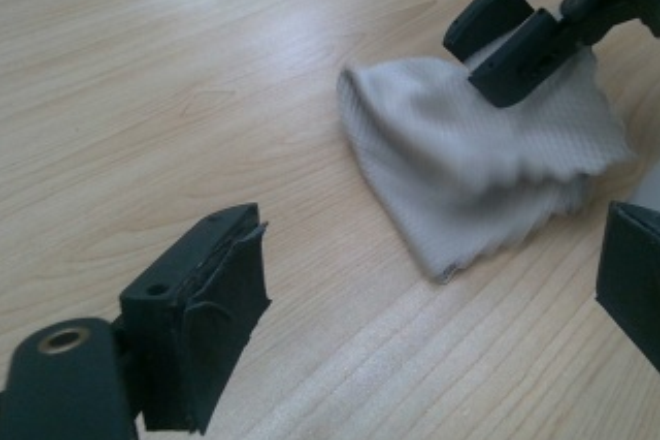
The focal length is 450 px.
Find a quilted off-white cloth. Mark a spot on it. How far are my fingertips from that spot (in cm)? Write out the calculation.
Where the fingertips would meet: at (422, 232), depth: about 11.4 cm
Quilted off-white cloth: at (473, 166), depth: about 20.3 cm
Forward = object depth - fingertip depth = 20.3 - 11.4 = 8.9 cm
Right of the fingertips: about 3.1 cm
Down from the fingertips: about -2.4 cm
Total distance = sqrt(forward^2 + right^2 + down^2) = sqrt(8.9^2 + 3.1^2 + (-2.4)^2) = 9.7 cm
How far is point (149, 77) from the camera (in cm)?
25.7
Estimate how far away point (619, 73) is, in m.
0.30
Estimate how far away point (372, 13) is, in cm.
31.5
